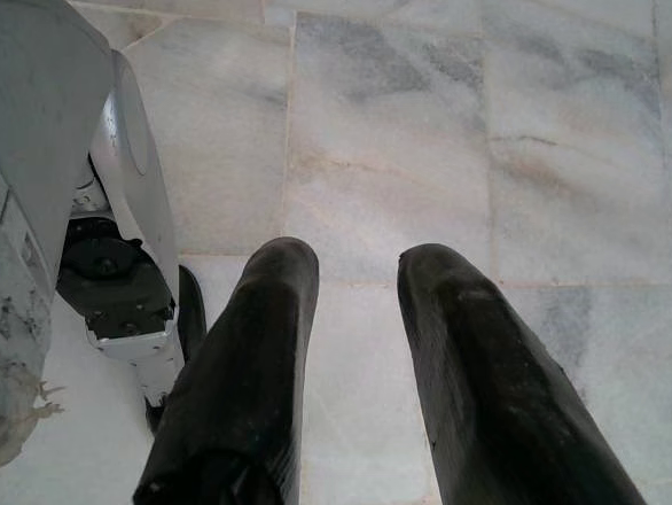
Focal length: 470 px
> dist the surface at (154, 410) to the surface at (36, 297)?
45.1 cm
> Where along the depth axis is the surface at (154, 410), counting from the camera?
50.8 cm
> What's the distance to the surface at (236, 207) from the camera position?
57.6 cm
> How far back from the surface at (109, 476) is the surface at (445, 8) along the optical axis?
17.8 cm
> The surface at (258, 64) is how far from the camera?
61.3 cm
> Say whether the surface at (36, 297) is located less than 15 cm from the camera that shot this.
yes
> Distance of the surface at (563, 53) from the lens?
69.8 cm
